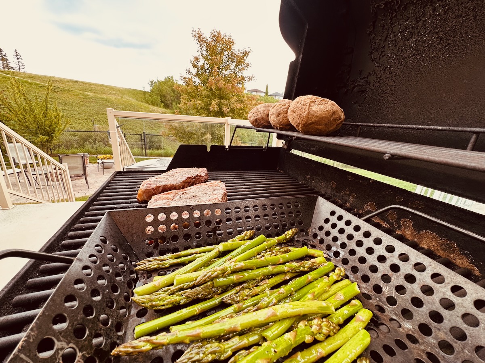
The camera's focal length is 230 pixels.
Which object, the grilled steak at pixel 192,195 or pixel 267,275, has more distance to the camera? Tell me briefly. I think the grilled steak at pixel 192,195.
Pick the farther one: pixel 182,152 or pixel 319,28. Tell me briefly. Pixel 182,152 sits farther back.
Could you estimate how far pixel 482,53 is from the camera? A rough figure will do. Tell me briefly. Close to 384mm.
